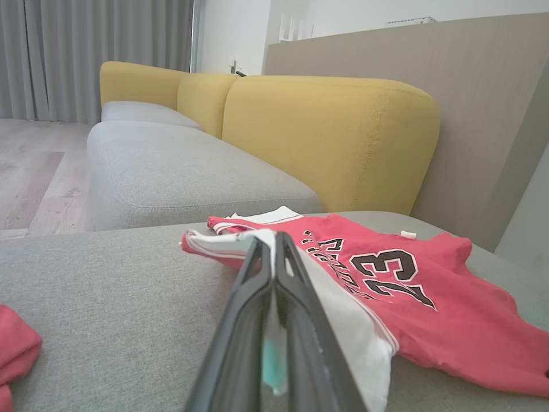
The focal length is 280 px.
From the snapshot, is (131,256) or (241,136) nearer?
(131,256)

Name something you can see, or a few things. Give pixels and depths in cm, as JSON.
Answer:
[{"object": "garment", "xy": [420, 298], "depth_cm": 31.5}]

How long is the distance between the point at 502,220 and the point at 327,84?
0.716m

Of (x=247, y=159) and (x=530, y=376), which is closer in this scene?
(x=530, y=376)

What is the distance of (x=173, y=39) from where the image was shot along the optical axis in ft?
10.418

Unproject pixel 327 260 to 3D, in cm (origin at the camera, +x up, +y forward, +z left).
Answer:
(-6.9, 35.7, -6.8)

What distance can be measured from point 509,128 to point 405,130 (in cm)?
26.4

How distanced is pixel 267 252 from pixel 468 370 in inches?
9.76

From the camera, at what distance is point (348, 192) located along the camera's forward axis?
82.7 centimetres

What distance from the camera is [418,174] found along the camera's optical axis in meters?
0.881

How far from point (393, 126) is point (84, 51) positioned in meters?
3.327

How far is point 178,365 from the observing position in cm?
19.7

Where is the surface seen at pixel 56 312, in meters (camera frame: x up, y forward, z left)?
(-0.088, 0.222, 0.181)

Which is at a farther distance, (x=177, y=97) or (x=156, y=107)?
(x=177, y=97)

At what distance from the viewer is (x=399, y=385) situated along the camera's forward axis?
0.217 m

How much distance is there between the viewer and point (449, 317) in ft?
0.965

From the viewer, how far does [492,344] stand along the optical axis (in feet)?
0.881

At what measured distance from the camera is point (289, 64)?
5.322 feet
